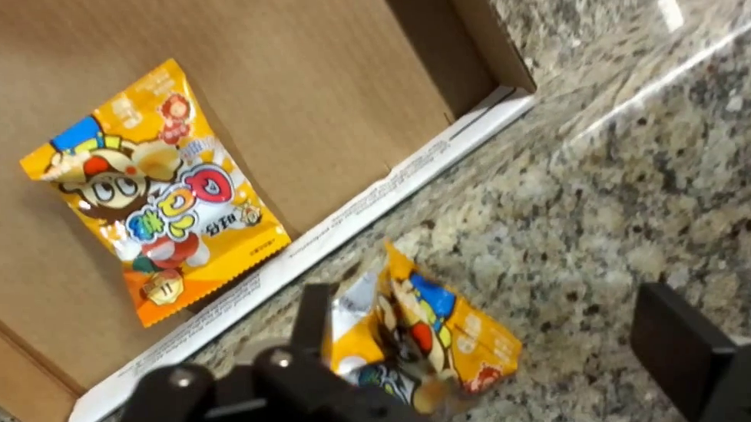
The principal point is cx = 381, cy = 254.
Where in 3D space is the snack packet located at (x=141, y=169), relative to the camera? Use the camera axes x right, y down, z forward and give the answer in cm. (-12.4, -4.3, 29.1)
